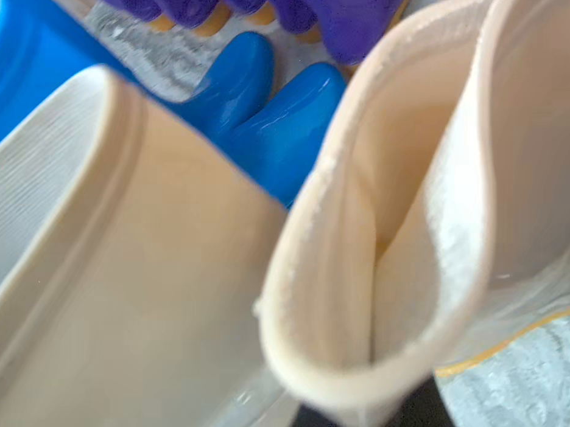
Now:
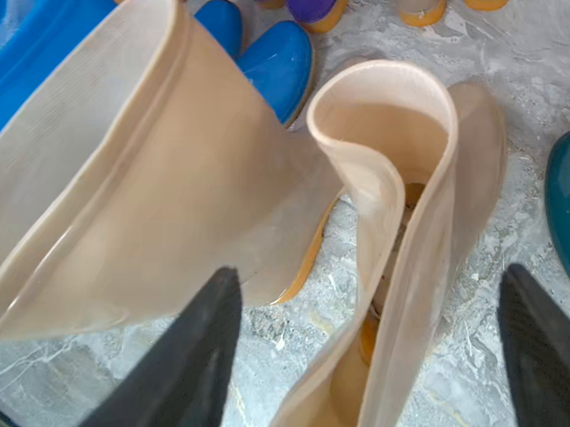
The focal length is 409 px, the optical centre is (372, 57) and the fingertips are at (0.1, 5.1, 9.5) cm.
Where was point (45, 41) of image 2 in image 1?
out of view
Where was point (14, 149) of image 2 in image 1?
out of view
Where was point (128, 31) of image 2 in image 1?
[61, 131]
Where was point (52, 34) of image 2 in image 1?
out of view
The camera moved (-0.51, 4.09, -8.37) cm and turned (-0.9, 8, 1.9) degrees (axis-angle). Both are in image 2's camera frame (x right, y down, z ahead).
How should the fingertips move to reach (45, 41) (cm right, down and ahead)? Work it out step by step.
In image 1: out of view, so can't triangulate
Depth ≈ 23.2 cm
Right of the camera = (x - centre x) * depth / focal length = (45 - 372) * 23.2 / 409 = -18.5 cm
Down from the camera = (y - centre y) * depth / focal length = (41 - 57) * 23.2 / 409 = -0.9 cm
Offset = (right, down, depth) - fingertips = (-18.5, -0.9, 23.2) - (0.1, 5.1, 9.5) = (-18.6, -6.0, 13.7) cm
Between the fingers? no
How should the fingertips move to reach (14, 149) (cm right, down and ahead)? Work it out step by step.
In image 1: out of view, so can't triangulate
Depth ≈ 20.1 cm
Right of the camera ≈ -17.6 cm
Down from the camera ≈ 4.2 cm
Offset = (right, down, depth) - fingertips = (-17.6, 4.2, 20.1) - (0.1, 5.1, 9.5) = (-17.7, -0.9, 10.6) cm
Between the fingers? no
